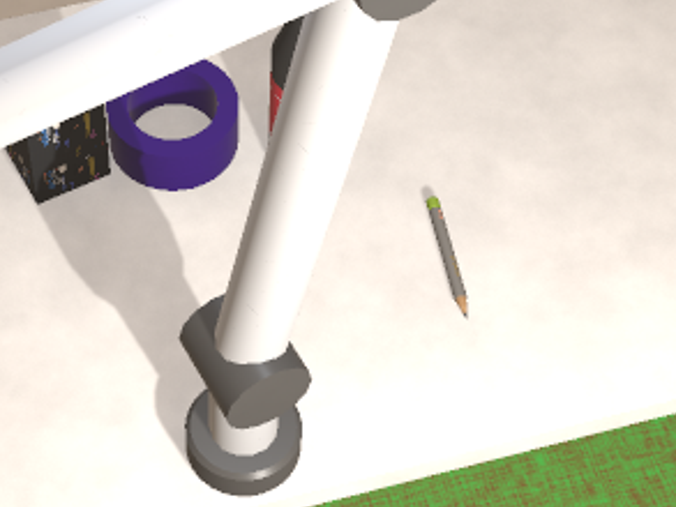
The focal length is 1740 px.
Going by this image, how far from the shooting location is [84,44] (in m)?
0.931

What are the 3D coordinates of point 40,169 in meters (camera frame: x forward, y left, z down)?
(1.420, 0.244, -0.069)

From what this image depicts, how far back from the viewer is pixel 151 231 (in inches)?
57.01

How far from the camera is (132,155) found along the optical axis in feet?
4.747

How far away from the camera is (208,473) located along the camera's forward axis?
4.262ft

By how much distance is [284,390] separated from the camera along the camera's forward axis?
1.216 m

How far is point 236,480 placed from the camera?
1.292 m

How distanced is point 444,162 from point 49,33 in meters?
0.617

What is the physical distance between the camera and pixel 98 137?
1428 mm

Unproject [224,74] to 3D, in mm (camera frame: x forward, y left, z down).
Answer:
(1484, 96, -152)

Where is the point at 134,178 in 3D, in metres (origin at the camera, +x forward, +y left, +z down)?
(1.473, 0.172, -0.064)

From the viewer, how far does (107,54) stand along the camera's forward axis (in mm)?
929

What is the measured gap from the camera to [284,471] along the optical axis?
1308mm
